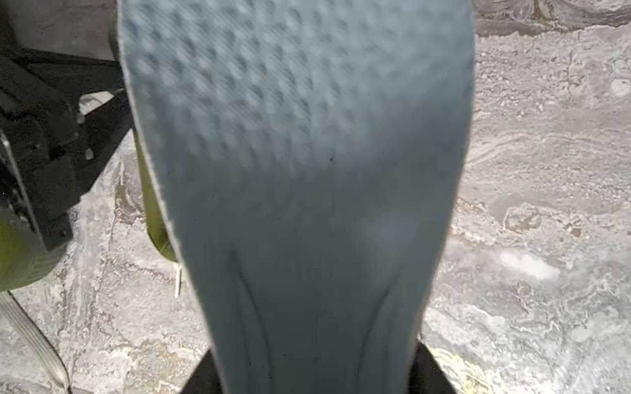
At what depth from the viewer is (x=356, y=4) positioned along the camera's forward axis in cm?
6.8

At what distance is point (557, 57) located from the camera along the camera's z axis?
0.253m

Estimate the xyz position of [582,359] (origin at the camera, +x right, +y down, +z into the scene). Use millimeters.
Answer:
(158, 87, 264)

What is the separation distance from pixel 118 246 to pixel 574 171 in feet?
1.064

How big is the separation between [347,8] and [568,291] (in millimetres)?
256

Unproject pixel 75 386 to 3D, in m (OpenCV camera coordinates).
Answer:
(-0.186, 0.134, 0.356)

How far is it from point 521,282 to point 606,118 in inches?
4.17

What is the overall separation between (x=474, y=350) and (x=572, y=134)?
5.46 inches

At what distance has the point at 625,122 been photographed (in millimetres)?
248

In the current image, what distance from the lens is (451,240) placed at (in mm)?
277

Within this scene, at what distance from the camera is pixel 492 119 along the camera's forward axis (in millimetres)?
265

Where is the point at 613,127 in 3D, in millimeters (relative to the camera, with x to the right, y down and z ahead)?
(179, -40, 249)

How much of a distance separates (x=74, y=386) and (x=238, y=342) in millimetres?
346

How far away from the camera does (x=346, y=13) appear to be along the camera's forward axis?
0.068 metres

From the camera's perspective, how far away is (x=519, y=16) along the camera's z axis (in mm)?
257

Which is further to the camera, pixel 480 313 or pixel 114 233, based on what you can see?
pixel 114 233

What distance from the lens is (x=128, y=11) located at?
65mm

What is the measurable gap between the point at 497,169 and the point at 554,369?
0.115m

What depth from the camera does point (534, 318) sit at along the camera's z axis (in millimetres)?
269
